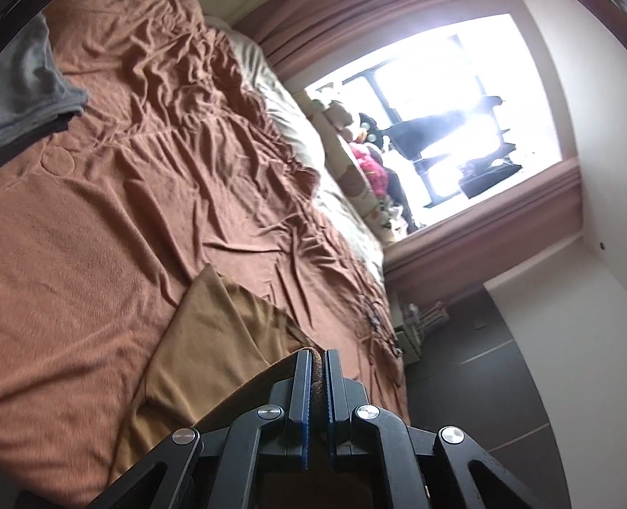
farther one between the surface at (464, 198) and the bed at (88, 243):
surface at (464, 198)
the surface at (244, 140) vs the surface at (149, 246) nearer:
surface at (149, 246)
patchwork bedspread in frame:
No.
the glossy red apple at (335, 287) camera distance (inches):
Glossy red apple not found.
